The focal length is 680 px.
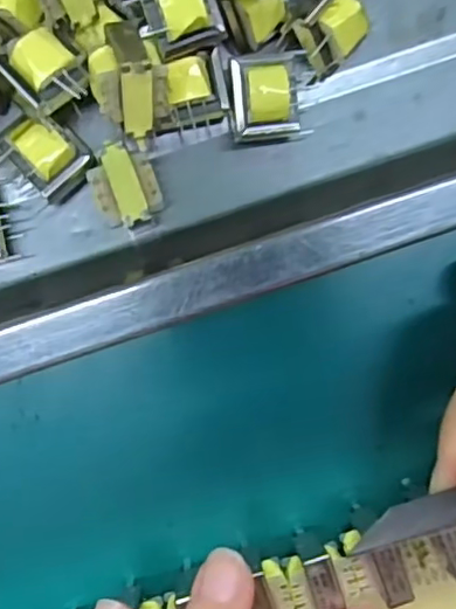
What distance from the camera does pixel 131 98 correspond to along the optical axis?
0.15 meters

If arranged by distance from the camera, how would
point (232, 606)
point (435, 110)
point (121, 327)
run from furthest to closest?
point (435, 110), point (121, 327), point (232, 606)

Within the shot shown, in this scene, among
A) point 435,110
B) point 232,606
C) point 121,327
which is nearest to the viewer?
point 232,606

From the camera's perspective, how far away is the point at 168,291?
0.550 feet

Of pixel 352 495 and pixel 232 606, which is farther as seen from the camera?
pixel 352 495

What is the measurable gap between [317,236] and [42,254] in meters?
0.07

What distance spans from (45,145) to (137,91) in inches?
1.08

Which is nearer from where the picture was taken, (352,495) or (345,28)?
(345,28)

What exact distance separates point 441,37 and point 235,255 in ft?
0.27

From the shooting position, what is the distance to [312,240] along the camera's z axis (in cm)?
16.9

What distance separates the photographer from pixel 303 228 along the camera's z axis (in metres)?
0.17

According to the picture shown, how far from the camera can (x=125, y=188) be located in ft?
0.55

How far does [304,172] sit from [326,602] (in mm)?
111

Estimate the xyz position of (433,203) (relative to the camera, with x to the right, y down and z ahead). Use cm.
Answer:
(5.1, -2.5, 17.2)

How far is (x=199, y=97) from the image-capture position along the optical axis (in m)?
0.17

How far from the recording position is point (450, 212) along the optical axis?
6.76 inches

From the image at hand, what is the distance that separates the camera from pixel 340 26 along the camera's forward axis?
16.8cm

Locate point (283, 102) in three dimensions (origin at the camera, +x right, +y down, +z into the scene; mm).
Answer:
(13, -49, 169)

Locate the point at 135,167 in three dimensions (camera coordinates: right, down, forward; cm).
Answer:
(-2.3, -3.3, 16.7)

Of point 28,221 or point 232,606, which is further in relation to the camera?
point 28,221

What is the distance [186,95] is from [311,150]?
0.132 ft

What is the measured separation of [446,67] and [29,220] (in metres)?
0.12

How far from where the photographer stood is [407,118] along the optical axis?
0.612 feet
